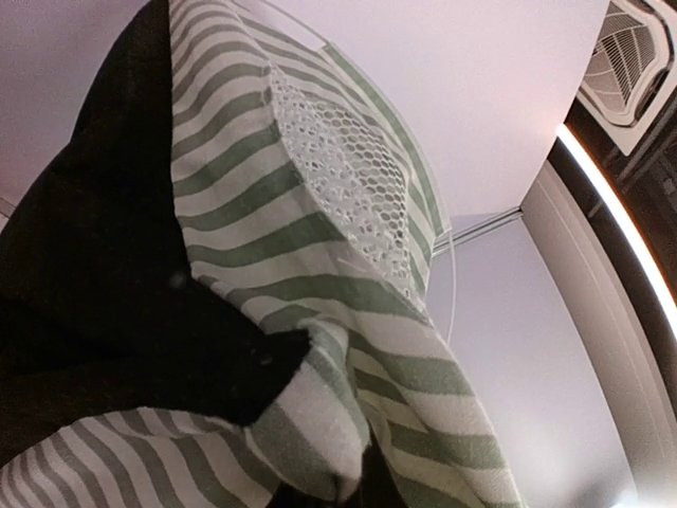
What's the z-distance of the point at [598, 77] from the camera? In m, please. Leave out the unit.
1.51
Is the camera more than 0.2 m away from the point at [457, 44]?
yes
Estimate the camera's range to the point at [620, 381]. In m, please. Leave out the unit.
2.03
